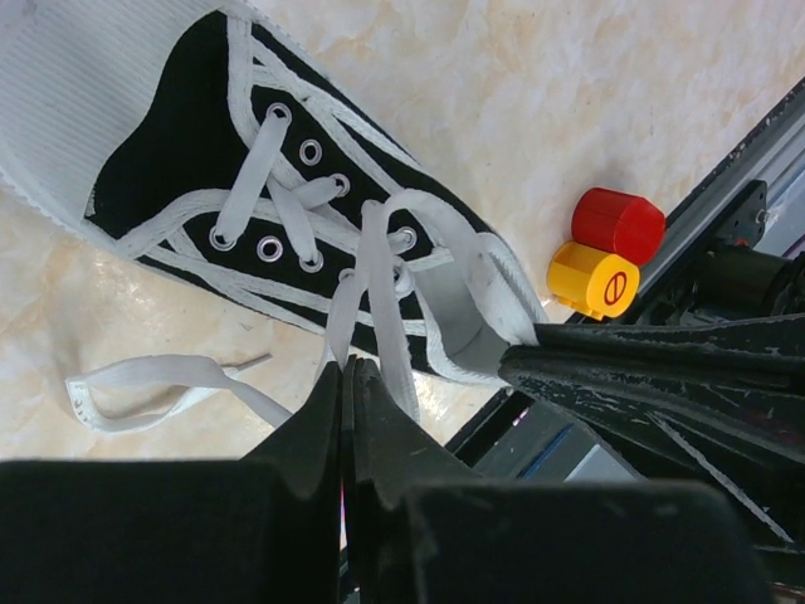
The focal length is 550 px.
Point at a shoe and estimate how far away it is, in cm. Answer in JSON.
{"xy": [149, 113], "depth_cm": 15.8}
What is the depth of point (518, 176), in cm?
31.6
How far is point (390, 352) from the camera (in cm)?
14.0
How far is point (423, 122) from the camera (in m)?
0.264
